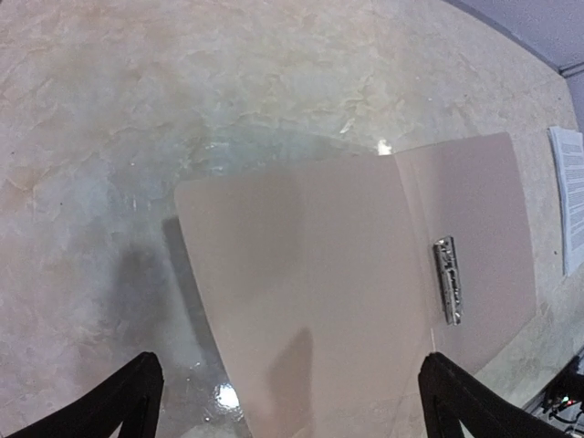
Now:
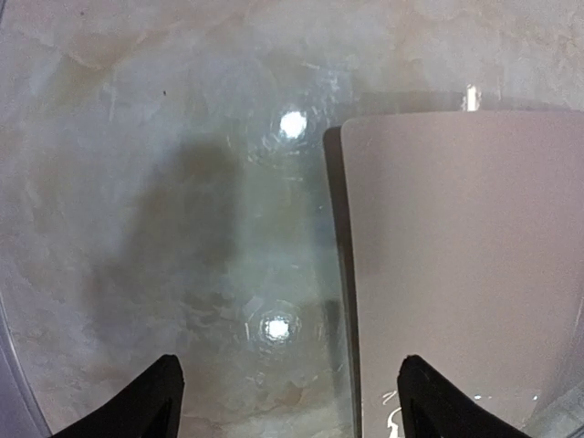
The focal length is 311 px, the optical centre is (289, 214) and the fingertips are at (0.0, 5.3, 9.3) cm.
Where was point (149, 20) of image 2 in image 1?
[50, 158]
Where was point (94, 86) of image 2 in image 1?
[23, 199]
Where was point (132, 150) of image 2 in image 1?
[47, 239]
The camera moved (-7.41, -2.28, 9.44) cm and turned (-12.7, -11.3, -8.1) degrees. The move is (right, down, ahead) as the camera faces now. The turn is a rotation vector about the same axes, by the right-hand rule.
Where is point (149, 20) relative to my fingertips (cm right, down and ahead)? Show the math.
Same point in image 1: (50, 158)
Lens distortion: too large to triangulate
Depth ≈ 11.5 cm
Right of the camera ≈ -6.5 cm
Down from the camera ≈ -9.0 cm
From the fingertips = (right, down, depth) - fingertips = (-6.5, -9.0, 11.5) - (0.0, 5.3, 9.3) = (-6.5, -14.3, 2.2) cm
Between the fingers? no
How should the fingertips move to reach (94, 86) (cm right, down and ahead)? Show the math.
Same point in image 1: (23, 199)
Lens distortion: too large to triangulate
Depth ≈ 11.7 cm
Right of the camera ≈ -9.1 cm
Down from the camera ≈ -6.0 cm
From the fingertips = (right, down, depth) - fingertips = (-9.1, -6.0, 11.7) - (0.0, 5.3, 9.3) = (-9.1, -11.3, 2.4) cm
Between the fingers? no
